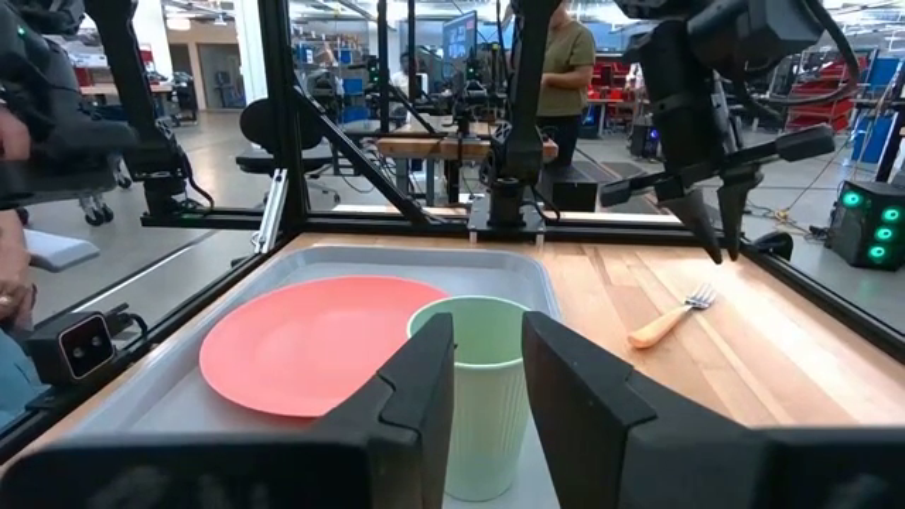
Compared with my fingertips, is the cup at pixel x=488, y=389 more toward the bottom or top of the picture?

Bottom.

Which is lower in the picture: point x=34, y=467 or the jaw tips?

Point x=34, y=467.

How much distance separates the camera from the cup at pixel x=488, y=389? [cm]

25.0 cm.

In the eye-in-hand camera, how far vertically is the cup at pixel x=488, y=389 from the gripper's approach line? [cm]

Down by 10.0 cm.

